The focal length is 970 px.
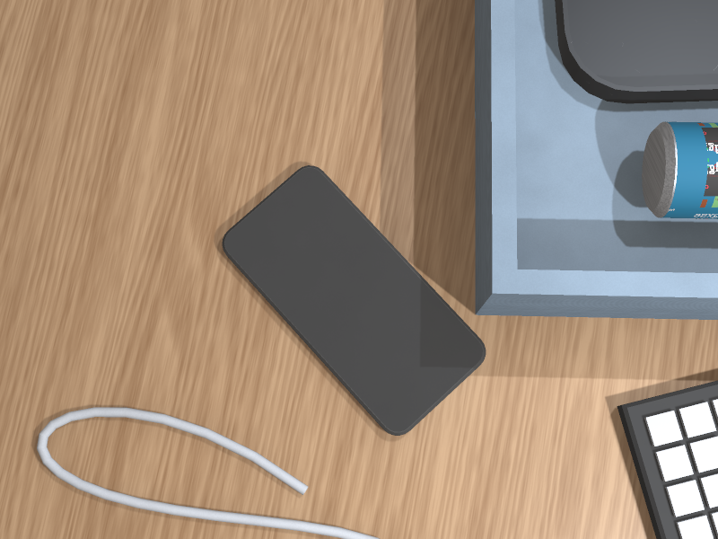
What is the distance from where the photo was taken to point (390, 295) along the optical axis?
0.55 metres

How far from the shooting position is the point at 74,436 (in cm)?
54.3

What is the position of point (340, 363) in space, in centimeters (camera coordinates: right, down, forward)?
(-1.0, 5.2, 54.2)

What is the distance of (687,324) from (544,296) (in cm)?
11.6

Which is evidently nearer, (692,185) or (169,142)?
(692,185)

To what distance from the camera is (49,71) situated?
0.58 metres

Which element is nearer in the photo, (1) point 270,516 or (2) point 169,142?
(1) point 270,516

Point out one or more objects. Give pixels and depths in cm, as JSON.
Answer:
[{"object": "phone", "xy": [354, 299], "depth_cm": 54.9}]

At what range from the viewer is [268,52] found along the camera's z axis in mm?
586

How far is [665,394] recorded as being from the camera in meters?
0.53

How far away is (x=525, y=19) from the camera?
0.59 meters

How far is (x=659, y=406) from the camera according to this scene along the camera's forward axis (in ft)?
1.74

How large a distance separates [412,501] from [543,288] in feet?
0.47

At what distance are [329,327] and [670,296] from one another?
0.18 metres

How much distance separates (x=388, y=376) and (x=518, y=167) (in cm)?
14.5

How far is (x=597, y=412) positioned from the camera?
0.54 metres

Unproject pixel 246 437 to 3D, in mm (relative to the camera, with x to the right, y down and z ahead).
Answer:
(-63, 94, 543)
